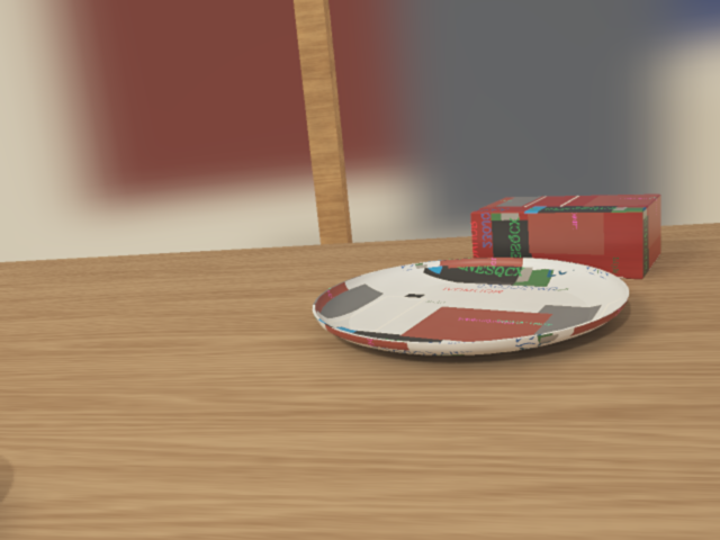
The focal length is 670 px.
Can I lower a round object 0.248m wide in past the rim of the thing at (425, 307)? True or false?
False
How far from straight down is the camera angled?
77°
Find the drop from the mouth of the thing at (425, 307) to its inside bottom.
0.011m
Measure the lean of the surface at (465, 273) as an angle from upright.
66°
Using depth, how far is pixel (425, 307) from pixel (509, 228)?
0.093m
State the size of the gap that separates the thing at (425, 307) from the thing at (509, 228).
0.014m
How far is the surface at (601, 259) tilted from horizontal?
90°
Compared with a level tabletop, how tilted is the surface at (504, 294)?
0°
